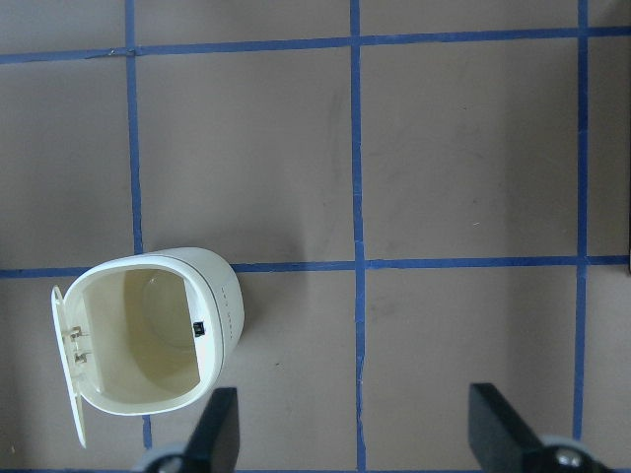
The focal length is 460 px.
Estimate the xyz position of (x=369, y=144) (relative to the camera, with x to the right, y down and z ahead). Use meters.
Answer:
(0.051, -0.095, 0.484)

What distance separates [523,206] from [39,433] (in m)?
0.603

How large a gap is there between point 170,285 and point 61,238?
0.134 m

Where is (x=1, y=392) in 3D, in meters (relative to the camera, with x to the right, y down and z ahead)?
(-0.372, 0.185, 0.525)

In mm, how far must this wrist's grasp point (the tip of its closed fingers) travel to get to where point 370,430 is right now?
386

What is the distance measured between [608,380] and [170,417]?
19.20 inches

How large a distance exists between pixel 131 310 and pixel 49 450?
211 millimetres

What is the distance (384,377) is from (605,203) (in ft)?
0.985

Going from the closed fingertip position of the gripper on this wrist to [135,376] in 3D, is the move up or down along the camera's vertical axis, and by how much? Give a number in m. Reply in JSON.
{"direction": "down", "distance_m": 0.076}

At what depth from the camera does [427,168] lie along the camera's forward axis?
1.587ft

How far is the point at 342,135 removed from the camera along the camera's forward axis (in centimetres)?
48.5

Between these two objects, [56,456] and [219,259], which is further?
[56,456]

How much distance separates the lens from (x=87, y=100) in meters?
0.493

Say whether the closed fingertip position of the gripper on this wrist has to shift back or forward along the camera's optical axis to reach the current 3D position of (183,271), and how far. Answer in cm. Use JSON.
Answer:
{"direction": "forward", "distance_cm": 20.5}

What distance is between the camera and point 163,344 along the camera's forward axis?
1.650 feet

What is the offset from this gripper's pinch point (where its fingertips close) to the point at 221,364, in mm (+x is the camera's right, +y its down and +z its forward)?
(-94, 49, 220)

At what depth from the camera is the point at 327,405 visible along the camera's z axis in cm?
50.9

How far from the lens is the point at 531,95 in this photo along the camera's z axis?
47.3cm

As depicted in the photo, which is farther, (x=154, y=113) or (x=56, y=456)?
(x=56, y=456)

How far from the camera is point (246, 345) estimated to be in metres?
0.507

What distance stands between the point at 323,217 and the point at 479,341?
217mm

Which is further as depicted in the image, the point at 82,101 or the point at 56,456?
the point at 56,456

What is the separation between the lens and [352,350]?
503 millimetres

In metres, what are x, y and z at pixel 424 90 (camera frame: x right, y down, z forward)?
(0.108, -0.150, 0.477)

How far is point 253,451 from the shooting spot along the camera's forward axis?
517 mm
